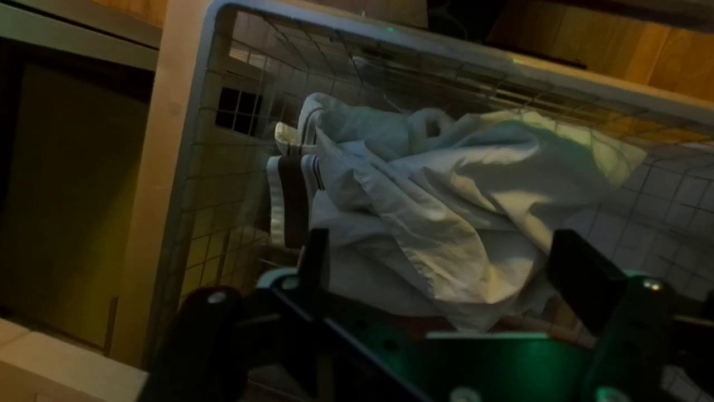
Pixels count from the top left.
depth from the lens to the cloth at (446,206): 381 mm
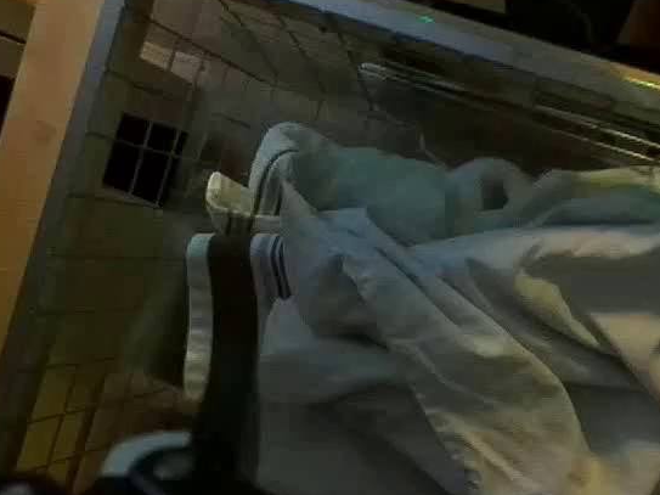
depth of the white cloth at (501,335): 452 mm
